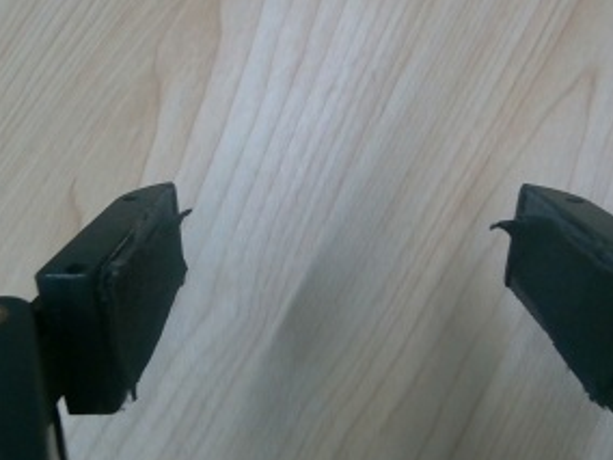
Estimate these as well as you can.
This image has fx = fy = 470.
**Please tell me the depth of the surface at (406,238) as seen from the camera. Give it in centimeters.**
The depth is 13.1 cm.

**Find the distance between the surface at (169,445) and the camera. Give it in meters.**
Maybe 0.129 m.

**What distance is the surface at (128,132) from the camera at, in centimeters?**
16.1 cm, roughly.

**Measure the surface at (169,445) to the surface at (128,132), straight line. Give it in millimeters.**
Looks like 101 mm.

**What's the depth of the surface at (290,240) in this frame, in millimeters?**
Approximately 138 mm.

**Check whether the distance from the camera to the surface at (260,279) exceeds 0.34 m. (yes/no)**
No.

